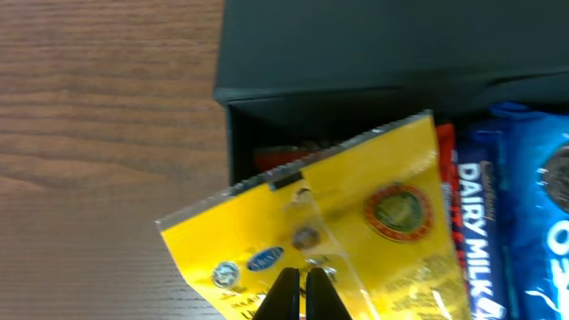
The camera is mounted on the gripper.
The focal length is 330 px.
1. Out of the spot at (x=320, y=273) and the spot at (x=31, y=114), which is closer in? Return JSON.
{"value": "spot at (x=320, y=273)"}
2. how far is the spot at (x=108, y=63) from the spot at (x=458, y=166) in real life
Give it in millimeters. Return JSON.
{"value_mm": 241}
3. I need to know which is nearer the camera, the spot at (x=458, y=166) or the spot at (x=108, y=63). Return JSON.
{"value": "spot at (x=458, y=166)"}
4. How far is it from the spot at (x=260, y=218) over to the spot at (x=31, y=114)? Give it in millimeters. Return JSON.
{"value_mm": 218}
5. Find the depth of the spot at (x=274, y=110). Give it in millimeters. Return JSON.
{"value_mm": 161}
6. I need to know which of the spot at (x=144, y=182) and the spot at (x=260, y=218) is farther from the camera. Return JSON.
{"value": "spot at (x=144, y=182)"}
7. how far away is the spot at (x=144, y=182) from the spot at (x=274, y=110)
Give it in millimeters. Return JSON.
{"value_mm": 121}
